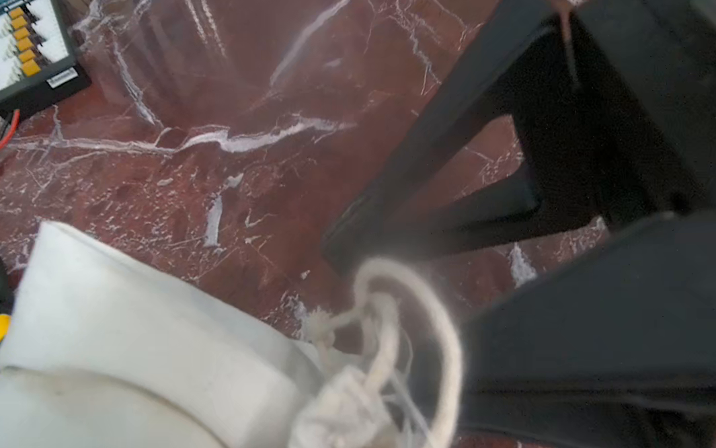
<question>Which has the larger distance to the camera, the spot at pixel (364, 222) or the spot at pixel (358, 82)?</question>
<answer>the spot at pixel (358, 82)</answer>
<question>Which lies at a shorter distance from the camera: the spot at pixel (541, 210) or the spot at pixel (620, 110)?</question>
<answer>the spot at pixel (620, 110)</answer>
<question>Report the depth value at the spot at pixel (651, 24). A rough figure will do.</question>
<answer>3 inches</answer>
<question>how far away is the spot at pixel (531, 29) from the camera in this shot
A rough figure will do.</question>
<answer>4 inches</answer>
